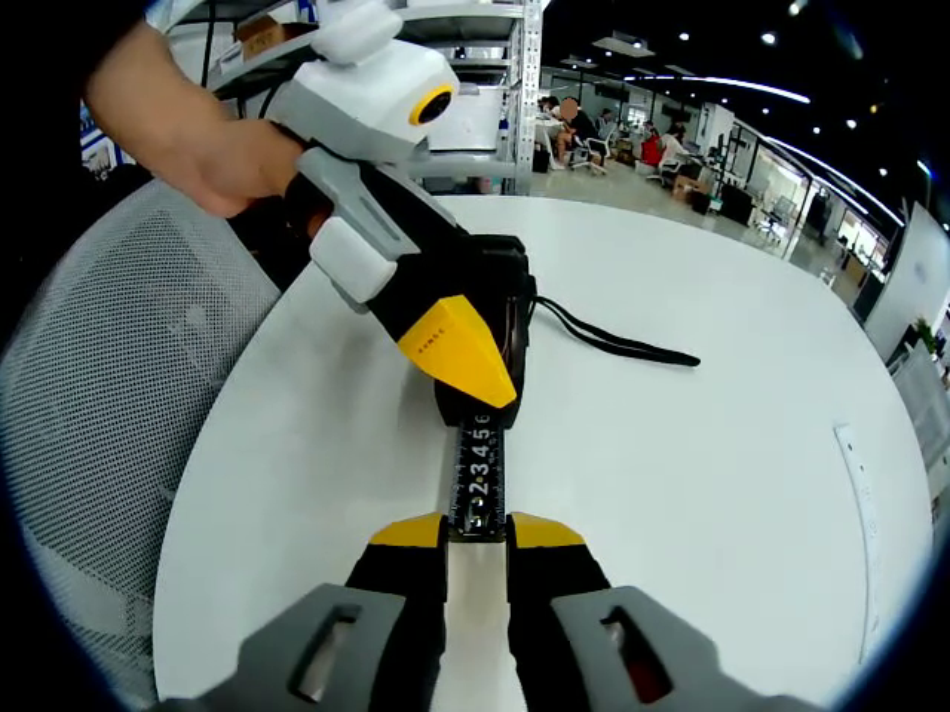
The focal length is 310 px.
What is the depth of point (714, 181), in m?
3.131
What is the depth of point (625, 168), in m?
4.145
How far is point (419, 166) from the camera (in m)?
0.802
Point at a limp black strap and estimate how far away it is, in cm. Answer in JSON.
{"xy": [601, 340], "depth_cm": 22.5}
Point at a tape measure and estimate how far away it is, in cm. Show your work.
Position in the image: (477, 505)
Edge pixels: (453, 478), (503, 478)
Apparent span = 503 − 453 = 50 px
Actual span ≈ 2.1 cm
Depth = focal length × actual span ÷ apparent span = 310 × 2.1 ÷ 50 = 13.0 cm
